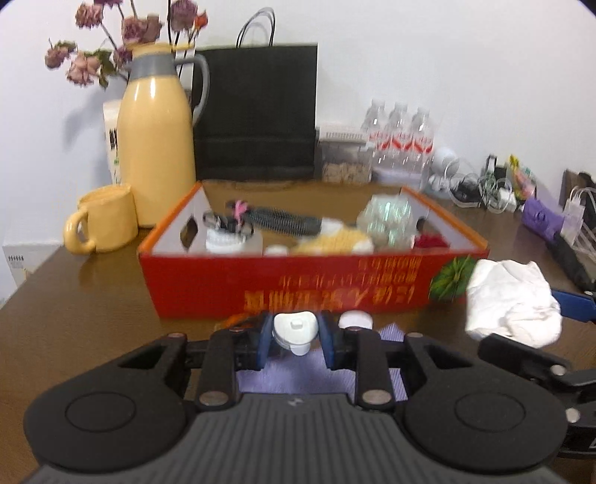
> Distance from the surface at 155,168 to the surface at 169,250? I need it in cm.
Around 21.2 cm.
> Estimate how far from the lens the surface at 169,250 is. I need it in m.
I'd estimate 0.254 m.
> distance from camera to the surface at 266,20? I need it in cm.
That's 49.0 cm.
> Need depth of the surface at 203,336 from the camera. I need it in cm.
About 22.3 cm.
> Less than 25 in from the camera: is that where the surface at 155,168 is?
yes
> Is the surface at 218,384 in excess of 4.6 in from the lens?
no
